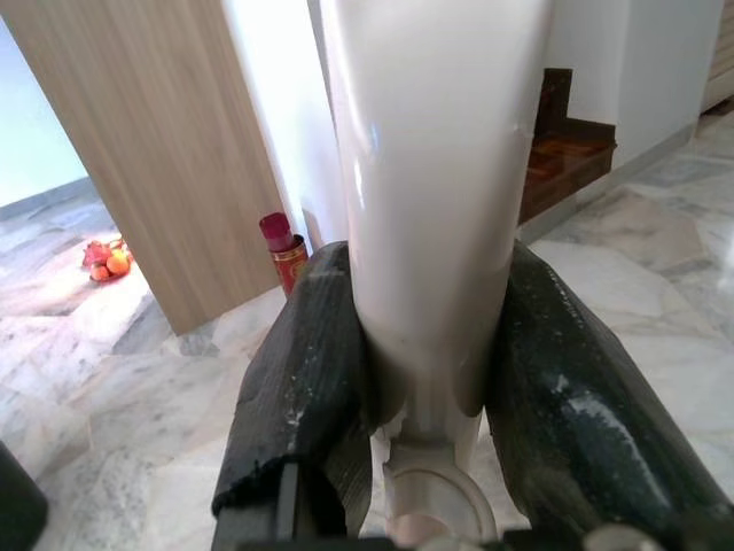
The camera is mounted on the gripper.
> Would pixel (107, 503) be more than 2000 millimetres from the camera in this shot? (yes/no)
no
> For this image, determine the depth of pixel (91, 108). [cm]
About 107.3 centimetres.
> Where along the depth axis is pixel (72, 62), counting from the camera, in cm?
Maybe 101.9 centimetres.
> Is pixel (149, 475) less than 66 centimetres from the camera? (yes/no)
no
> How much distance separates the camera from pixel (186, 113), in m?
The camera is 1.176 metres from pixel (186, 113).
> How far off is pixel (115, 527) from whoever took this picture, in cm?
About 95.9 centimetres from the camera.
